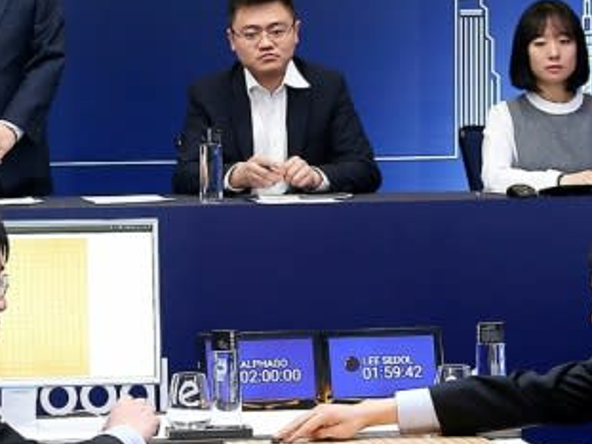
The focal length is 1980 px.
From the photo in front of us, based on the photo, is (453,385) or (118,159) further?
(118,159)

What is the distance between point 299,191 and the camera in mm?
5543

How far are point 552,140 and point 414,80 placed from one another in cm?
207

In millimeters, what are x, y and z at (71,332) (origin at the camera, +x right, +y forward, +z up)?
(-452, 3984, -222)

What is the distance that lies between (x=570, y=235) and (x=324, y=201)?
66 centimetres

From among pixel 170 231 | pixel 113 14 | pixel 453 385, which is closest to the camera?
pixel 453 385

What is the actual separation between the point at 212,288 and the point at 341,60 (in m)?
2.95

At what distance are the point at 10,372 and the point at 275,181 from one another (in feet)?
5.44

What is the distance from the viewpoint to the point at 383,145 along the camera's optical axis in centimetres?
799

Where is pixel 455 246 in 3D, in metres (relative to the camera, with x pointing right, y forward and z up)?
(0.42, 5.23, -0.07)

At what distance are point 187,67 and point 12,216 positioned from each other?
9.40 ft

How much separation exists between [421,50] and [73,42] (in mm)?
1392

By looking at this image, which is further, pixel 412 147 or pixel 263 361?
pixel 412 147

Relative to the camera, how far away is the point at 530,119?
5951 mm

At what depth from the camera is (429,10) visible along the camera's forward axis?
7949 millimetres

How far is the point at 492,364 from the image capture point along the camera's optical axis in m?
4.15

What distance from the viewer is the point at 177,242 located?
513 cm

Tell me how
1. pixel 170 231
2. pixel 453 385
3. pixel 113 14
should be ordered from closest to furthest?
pixel 453 385 < pixel 170 231 < pixel 113 14

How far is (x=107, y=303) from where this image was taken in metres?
4.00

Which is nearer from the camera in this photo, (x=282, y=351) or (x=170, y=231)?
(x=282, y=351)

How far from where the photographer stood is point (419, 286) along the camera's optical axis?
17.1 feet

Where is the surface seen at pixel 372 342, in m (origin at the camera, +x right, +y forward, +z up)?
(0.16, 4.13, -0.25)

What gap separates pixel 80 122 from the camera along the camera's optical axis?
25.7 feet
